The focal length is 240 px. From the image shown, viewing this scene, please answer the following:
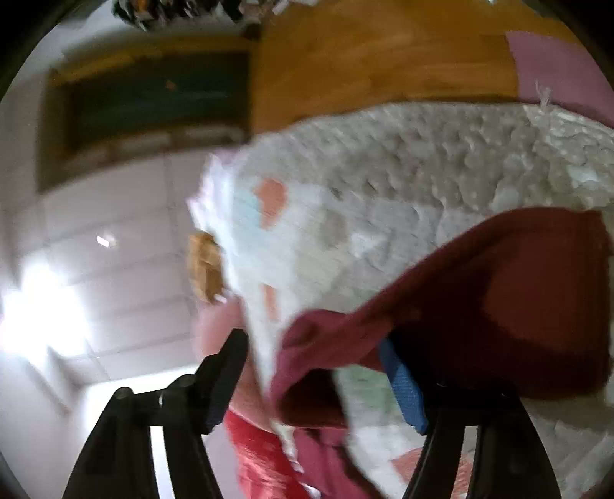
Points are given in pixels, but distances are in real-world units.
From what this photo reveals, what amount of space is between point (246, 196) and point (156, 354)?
7.707ft

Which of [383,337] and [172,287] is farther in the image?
[172,287]

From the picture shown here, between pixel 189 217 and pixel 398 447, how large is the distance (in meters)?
2.015

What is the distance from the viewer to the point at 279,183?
0.761 ft

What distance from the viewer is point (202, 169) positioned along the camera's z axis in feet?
5.463

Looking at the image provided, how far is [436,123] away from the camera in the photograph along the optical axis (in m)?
0.081

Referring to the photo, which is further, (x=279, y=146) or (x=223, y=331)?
(x=223, y=331)

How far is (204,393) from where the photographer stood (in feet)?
0.237

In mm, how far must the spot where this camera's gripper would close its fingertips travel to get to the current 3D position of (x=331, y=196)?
93

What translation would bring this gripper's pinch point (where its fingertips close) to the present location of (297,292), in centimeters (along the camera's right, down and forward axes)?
(-1.2, -1.6, 10.0)

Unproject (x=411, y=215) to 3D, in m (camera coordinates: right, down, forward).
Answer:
(0.048, -0.026, 0.102)

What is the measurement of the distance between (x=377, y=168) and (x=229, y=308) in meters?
0.539

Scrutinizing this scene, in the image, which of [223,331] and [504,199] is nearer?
[504,199]

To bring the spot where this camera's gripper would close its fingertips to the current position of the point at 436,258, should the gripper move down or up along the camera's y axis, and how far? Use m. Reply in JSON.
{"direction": "up", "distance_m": 0.041}

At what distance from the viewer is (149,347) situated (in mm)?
1875

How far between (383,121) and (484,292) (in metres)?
0.101

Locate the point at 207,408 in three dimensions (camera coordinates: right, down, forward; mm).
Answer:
(-36, 48, 68)

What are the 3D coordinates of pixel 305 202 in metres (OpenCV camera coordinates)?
(-0.003, -0.056, 0.189)

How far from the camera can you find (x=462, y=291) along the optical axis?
8.2 cm

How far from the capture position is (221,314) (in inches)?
22.78

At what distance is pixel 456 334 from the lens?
8.7cm

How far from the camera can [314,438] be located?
0.836 ft

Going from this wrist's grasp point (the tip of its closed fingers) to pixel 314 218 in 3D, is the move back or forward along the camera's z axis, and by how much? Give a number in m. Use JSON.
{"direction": "forward", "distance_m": 0.048}

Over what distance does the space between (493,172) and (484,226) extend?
2.2cm

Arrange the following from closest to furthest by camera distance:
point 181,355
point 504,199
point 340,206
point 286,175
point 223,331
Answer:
point 504,199, point 340,206, point 286,175, point 223,331, point 181,355

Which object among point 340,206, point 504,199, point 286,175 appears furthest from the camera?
point 286,175

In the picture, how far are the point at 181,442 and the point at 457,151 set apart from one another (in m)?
0.144
